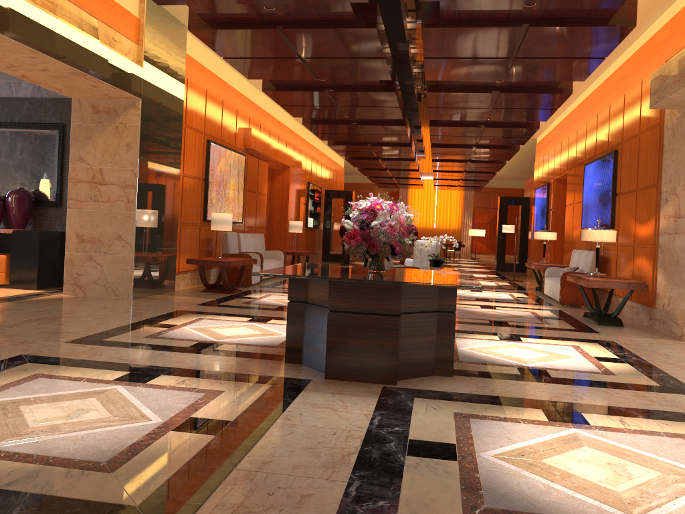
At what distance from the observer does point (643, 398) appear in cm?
414

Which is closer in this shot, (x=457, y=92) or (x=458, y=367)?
(x=458, y=367)

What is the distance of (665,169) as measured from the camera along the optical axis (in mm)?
7590

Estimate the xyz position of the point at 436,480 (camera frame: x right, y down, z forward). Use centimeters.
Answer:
(41, 108, 259)

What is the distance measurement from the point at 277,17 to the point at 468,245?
84.6 feet

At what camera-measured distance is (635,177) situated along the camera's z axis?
858 cm

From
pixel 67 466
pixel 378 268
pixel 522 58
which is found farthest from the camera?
pixel 522 58

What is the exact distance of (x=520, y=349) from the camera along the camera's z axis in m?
5.76

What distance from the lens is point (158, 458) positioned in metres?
2.68

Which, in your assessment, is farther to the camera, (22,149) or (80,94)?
(22,149)

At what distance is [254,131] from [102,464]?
10610mm

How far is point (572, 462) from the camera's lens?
2866 millimetres

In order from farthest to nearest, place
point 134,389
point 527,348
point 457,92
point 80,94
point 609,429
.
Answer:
point 457,92, point 80,94, point 527,348, point 134,389, point 609,429

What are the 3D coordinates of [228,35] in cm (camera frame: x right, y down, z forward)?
(-132, -230, 688)

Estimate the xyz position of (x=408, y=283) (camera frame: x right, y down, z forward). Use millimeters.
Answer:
(446, 340, 4016)

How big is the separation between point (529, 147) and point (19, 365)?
18238mm

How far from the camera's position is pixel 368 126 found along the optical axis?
40.7 ft

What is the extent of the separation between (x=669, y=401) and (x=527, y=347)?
1.88 metres

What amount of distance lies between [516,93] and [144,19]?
546cm

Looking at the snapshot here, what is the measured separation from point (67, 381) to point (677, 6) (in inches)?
314

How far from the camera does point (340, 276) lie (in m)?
4.19

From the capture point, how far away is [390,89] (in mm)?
9287

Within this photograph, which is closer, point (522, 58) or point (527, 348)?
point (527, 348)
